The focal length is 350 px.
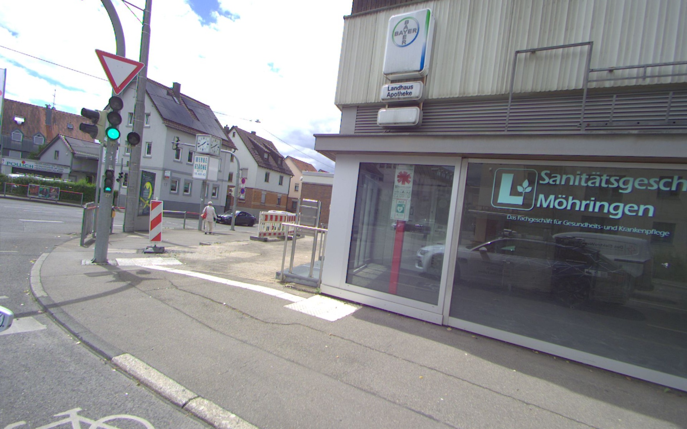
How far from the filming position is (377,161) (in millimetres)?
5531

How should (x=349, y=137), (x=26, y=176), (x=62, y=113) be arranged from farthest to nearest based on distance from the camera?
(x=62, y=113) → (x=26, y=176) → (x=349, y=137)

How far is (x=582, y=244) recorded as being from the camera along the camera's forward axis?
44.1 feet

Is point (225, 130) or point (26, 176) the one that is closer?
point (26, 176)

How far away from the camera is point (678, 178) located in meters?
3.72

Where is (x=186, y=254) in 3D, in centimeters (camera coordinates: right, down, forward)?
(-421, 77, 934)

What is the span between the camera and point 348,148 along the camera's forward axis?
5444mm

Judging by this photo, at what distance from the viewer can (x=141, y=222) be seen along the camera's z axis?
15.7 m

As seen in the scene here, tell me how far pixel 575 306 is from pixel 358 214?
4.92 m

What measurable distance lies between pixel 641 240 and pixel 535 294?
246 centimetres

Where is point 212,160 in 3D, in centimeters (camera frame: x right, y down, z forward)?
(-744, -345, 1979)

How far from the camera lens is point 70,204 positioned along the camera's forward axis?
28650mm

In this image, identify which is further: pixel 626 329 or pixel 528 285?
pixel 528 285

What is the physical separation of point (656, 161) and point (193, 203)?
1544 inches

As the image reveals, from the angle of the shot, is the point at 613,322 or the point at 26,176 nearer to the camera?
the point at 613,322

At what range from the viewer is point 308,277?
21.9 feet

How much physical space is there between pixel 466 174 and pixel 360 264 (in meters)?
6.98

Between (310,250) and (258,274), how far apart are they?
5.28 m

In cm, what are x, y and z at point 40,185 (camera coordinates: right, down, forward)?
(-2400, -290, 2779)

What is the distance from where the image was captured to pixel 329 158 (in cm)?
649

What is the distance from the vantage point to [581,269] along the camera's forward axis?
13464 millimetres

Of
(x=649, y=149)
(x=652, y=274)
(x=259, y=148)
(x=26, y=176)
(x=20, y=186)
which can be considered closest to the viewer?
(x=649, y=149)

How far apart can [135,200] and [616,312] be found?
1591 centimetres
